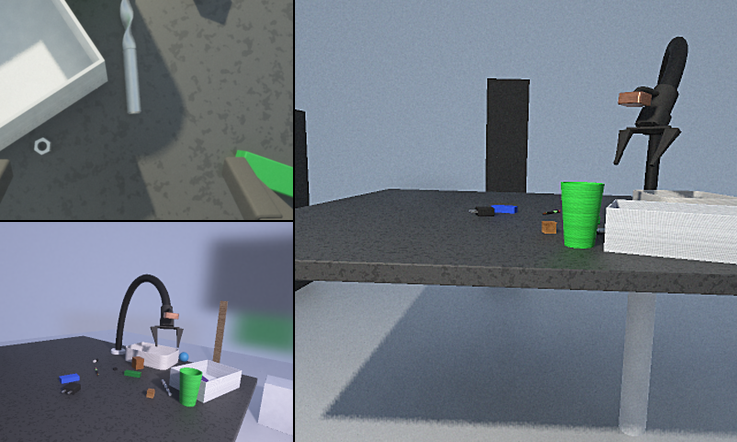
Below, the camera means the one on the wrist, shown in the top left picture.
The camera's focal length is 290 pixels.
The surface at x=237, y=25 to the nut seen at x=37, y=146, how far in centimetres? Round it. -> 21 cm
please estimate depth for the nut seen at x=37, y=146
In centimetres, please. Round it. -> 25 cm
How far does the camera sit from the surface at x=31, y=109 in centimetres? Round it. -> 19 cm
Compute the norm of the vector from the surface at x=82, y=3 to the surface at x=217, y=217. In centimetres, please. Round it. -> 23 cm
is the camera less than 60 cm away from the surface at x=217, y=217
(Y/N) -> Y
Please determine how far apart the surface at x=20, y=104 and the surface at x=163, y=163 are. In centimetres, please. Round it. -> 14 cm
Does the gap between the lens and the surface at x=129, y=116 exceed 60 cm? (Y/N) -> N
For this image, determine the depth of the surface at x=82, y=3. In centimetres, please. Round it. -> 27 cm
